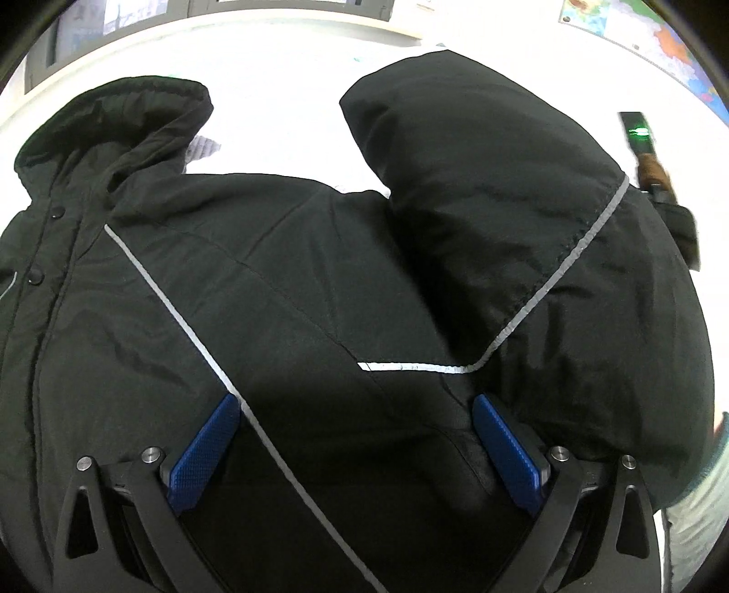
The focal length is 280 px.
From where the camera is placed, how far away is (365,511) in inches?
3.14

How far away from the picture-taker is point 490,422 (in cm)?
8.8

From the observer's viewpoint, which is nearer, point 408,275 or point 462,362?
point 462,362

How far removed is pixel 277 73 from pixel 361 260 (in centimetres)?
54.9

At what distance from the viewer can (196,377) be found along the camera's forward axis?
10.0 centimetres

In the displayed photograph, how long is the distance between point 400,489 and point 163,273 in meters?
0.148

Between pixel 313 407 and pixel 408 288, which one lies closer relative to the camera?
pixel 313 407

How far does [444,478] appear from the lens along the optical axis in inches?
3.41

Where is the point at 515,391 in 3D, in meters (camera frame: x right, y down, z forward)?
(0.059, 0.030, 0.090)

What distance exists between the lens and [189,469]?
0.063 metres

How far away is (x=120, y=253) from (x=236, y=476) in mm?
142

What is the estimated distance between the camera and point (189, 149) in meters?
0.235

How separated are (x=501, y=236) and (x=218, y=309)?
12.0 centimetres

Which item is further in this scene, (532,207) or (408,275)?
(408,275)

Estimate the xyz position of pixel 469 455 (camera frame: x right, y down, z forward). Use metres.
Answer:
(0.043, 0.055, 0.091)

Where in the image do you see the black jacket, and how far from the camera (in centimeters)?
(296, 296), 12.4 centimeters

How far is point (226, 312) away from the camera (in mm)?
115

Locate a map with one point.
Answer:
(648, 40)

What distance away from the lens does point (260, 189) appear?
159 mm
